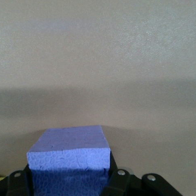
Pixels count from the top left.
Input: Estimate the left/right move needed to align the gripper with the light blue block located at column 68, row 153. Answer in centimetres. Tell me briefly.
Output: 0.1 cm to the left, approximately.
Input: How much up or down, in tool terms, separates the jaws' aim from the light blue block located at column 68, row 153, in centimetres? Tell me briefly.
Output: Approximately 2.5 cm up.
